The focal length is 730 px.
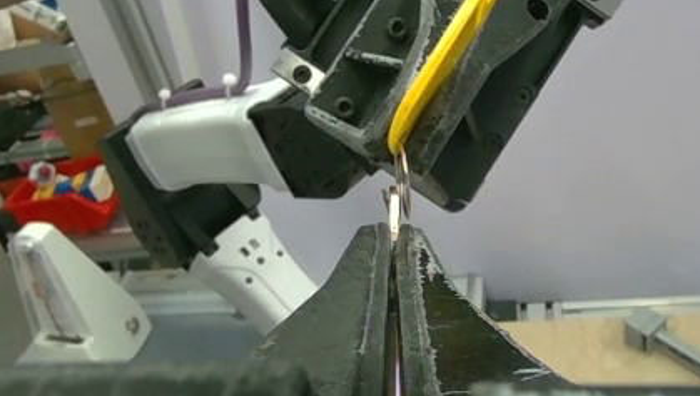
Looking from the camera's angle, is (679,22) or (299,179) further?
(679,22)

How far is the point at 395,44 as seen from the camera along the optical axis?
22.4 cm

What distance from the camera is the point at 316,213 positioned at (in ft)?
2.936

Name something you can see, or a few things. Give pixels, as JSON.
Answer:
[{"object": "thin keyring", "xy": [398, 191]}]

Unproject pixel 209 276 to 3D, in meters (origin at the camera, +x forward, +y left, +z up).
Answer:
(0.592, 0.111, -0.062)

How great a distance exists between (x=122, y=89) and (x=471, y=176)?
2.186 feet

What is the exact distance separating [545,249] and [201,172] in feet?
1.579

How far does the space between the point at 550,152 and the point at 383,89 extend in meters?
0.582

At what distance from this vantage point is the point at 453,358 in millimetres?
81

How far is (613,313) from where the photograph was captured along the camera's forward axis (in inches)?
32.22

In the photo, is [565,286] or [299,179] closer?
[299,179]

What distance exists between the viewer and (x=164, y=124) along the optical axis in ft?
1.640

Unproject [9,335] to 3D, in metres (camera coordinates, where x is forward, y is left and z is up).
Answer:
(2.399, 1.076, -0.431)

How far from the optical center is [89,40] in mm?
808

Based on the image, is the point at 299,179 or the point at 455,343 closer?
the point at 455,343

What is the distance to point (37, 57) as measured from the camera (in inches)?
43.69

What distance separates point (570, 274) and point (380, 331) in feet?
2.649

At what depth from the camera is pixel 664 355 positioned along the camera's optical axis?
2.408 ft
